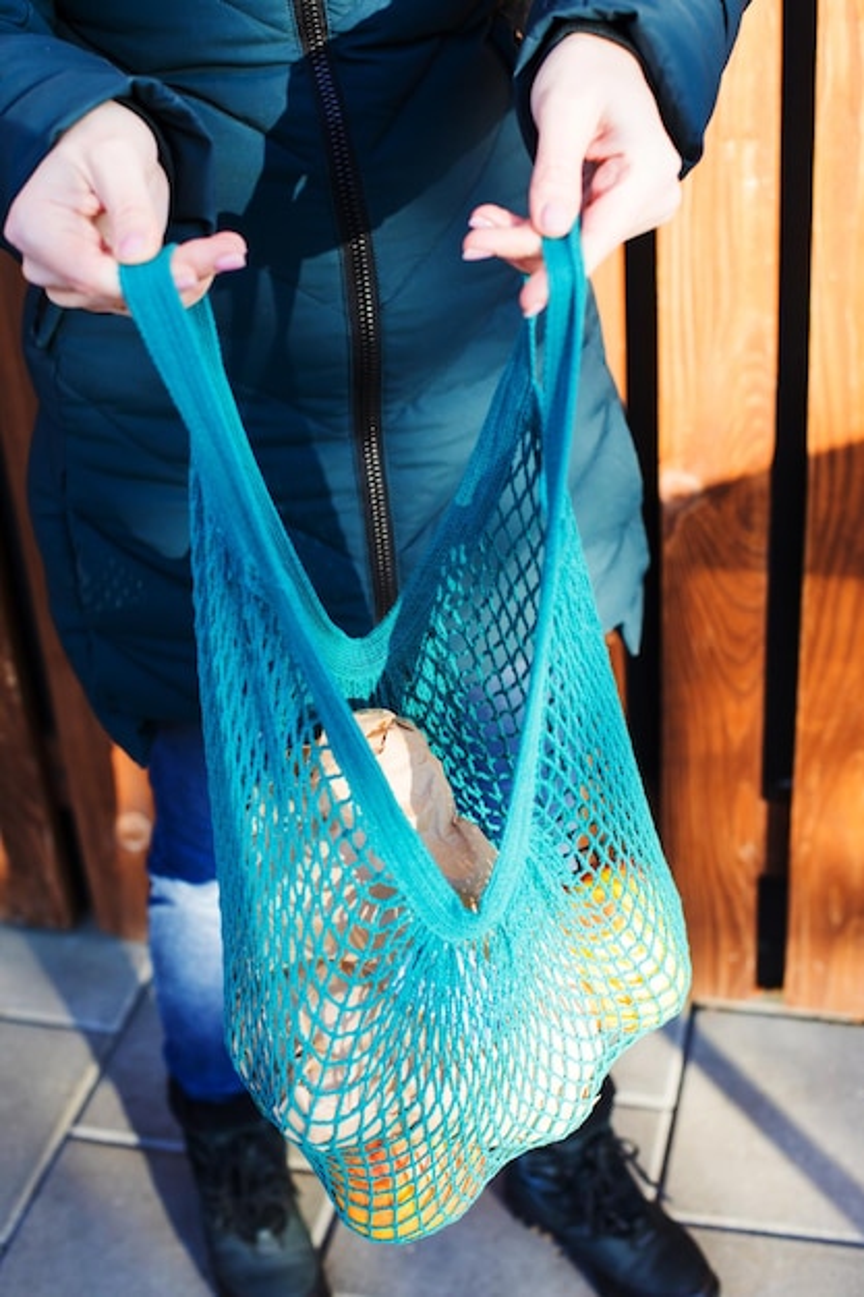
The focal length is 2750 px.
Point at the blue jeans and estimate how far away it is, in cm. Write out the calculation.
Position in the image: (185, 918)
Opposite edges: (173, 728), (197, 1097)
Span in the image = √((197 - 173)² + (1097 - 728)²) = 370 px
Actual span ≈ 32.7 cm
Depth = focal length × actual span / span in the image = 2750 × 32.7 / 370 = 243.0 cm
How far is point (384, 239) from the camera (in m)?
2.038
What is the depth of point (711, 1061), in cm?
272.8
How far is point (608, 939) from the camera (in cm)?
197.6
